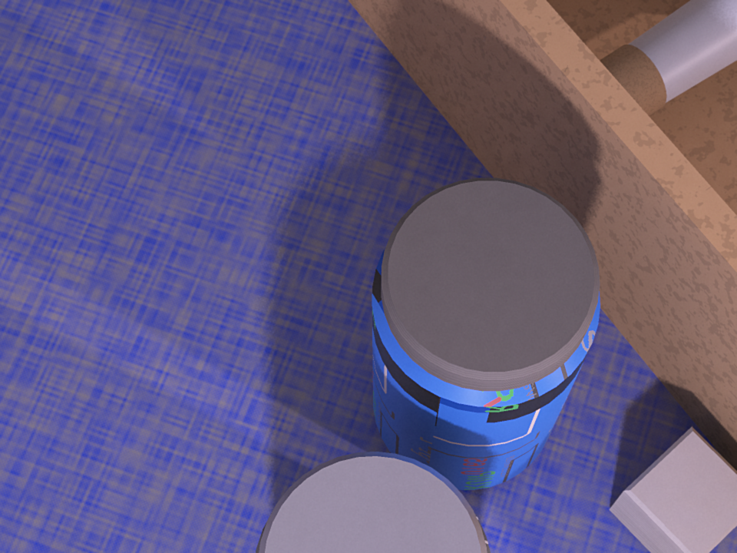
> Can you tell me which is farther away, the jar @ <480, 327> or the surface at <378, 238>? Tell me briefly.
The surface at <378, 238> is farther.
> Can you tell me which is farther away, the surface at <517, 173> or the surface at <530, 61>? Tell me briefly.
The surface at <517, 173> is farther.
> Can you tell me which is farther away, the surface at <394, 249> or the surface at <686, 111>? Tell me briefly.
The surface at <686, 111> is farther.
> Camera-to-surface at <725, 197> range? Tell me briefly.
I'd say 56.6 centimetres.
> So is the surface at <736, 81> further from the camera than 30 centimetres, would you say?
Yes.
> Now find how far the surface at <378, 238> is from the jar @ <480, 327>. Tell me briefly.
Close to 17.0 centimetres.
